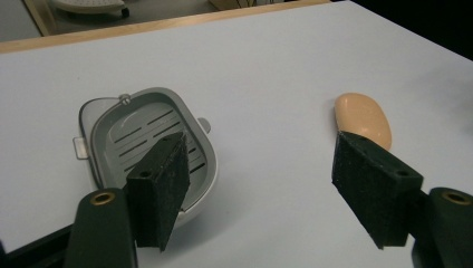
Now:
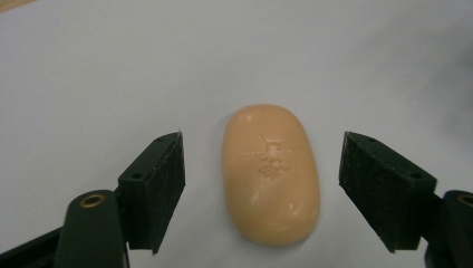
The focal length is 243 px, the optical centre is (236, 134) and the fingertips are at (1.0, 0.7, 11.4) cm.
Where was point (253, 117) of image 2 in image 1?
[350, 99]
